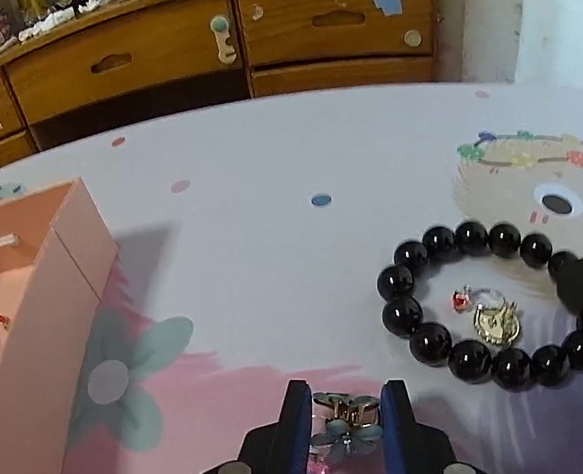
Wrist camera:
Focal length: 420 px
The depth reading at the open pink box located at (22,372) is 124 mm.
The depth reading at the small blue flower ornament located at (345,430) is 119 mm.
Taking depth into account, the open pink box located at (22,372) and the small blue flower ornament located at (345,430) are 116 mm apart.
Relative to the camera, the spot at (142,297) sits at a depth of 189 mm.
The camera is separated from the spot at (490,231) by 173 mm.
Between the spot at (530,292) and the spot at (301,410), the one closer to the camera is the spot at (301,410).
